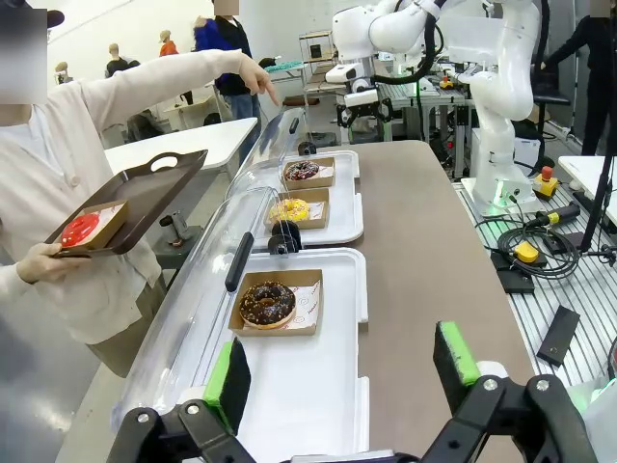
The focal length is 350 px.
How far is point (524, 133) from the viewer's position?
229.3 cm

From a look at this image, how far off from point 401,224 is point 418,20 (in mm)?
440

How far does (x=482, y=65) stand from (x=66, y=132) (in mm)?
2917

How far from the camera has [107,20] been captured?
135.04 inches

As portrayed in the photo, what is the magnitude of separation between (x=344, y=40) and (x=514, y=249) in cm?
66.2

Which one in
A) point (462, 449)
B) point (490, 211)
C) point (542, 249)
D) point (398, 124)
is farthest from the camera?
point (398, 124)

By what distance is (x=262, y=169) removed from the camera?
0.630m

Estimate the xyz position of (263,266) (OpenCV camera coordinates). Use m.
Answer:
(-0.084, 0.056, 0.654)

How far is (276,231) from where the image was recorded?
66.7cm

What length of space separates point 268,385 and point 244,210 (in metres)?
0.259

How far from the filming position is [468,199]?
1048 millimetres

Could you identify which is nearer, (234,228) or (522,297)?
(234,228)

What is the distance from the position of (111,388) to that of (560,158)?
7.350 feet

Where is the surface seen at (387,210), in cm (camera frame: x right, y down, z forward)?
(17.8, -5.9, 77.5)

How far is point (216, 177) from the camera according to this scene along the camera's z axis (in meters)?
3.133

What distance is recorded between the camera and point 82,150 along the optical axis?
0.575m

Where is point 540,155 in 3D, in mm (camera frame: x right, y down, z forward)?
(1704, -595, 2121)

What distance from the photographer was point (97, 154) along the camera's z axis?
0.620 metres

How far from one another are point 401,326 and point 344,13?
69.9 cm

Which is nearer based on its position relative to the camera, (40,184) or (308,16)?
(40,184)

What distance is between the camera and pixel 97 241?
17.92 inches

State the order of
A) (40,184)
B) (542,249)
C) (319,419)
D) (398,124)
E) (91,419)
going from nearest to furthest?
(319,419)
(40,184)
(542,249)
(91,419)
(398,124)

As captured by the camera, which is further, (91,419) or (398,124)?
(398,124)
